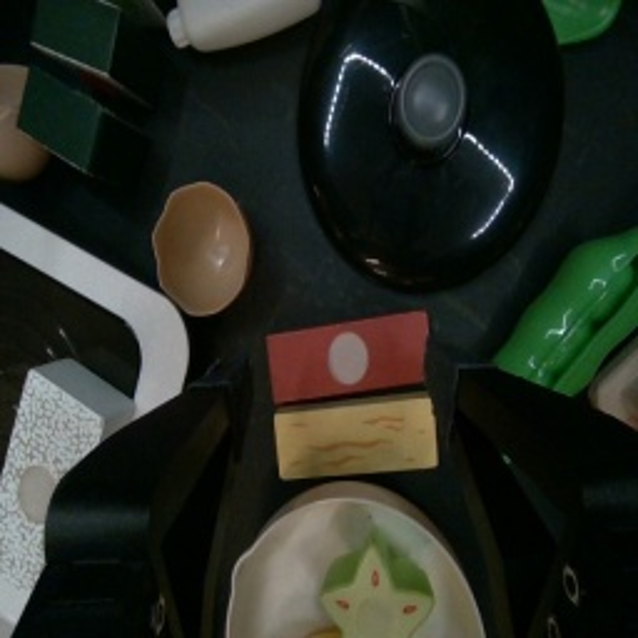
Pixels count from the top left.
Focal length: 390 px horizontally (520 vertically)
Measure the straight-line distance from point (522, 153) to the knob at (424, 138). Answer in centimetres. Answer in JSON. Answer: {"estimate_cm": 4.4}
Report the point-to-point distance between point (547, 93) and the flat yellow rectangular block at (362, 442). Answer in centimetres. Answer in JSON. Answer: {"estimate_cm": 14.1}
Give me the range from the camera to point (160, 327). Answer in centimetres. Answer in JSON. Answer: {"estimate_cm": 17.1}
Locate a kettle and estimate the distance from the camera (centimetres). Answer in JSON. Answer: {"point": null, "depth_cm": null}
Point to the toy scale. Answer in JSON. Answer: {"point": null}
